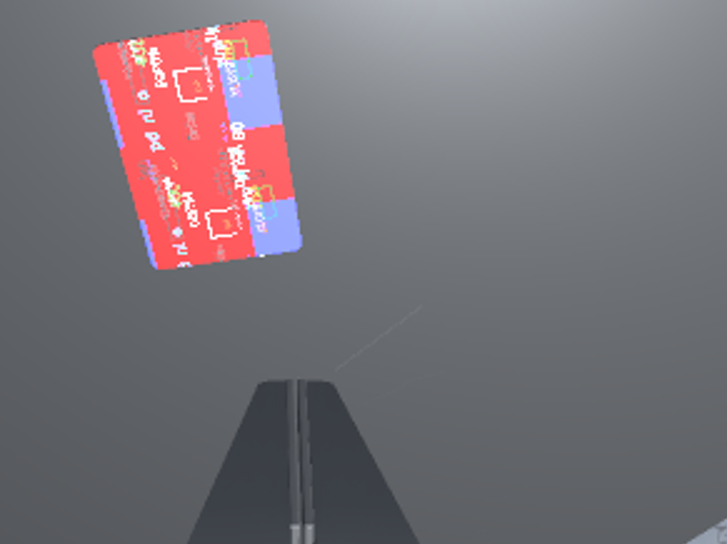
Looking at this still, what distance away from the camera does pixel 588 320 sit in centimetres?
31.9

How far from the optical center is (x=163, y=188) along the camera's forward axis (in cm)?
25.8

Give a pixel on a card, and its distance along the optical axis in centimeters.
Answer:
(203, 143), 25.0 centimeters

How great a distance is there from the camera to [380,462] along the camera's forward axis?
35.3 cm

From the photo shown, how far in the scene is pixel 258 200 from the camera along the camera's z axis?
26.6cm

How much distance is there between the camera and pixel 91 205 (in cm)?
26.0

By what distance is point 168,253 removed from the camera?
274 millimetres
